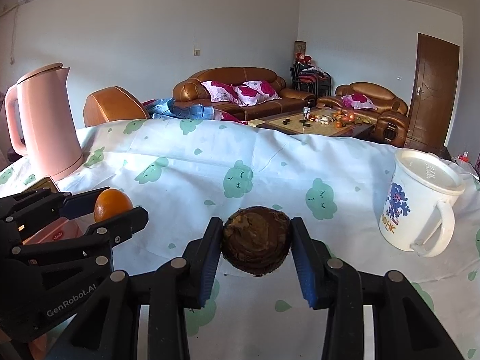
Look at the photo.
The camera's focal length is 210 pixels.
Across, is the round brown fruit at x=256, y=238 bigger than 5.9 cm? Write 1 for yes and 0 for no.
0
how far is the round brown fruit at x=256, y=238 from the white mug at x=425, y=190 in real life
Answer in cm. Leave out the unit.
17.0
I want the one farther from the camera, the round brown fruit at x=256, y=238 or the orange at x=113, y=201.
orange
